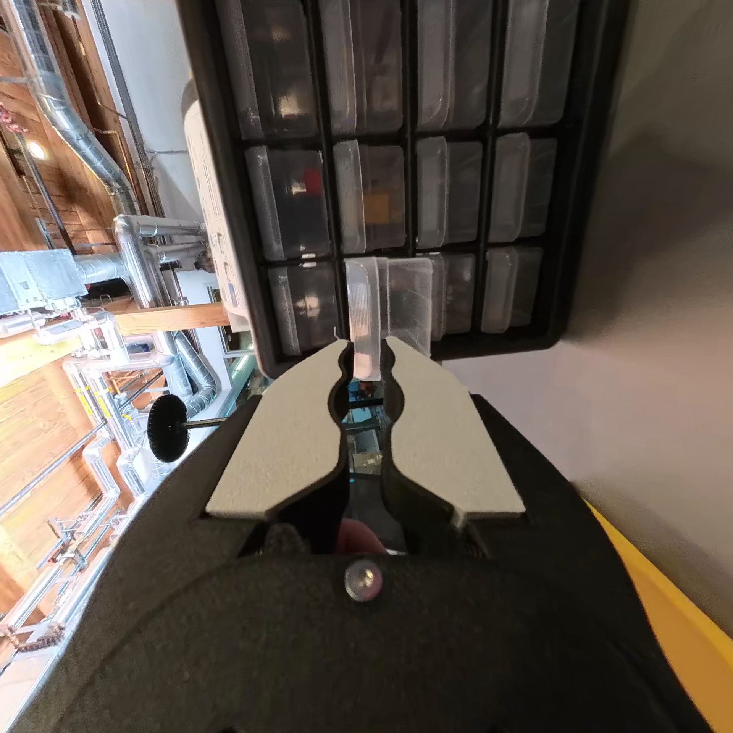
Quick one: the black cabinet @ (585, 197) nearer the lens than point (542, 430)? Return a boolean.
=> True
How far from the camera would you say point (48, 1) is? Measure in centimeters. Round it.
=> 248 centimeters.
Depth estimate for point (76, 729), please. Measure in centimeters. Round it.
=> 4 centimeters.
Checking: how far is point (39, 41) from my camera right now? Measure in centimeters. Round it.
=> 214 centimeters.
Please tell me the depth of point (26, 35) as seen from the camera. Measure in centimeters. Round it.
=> 209 centimeters.
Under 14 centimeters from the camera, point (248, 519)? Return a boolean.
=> True
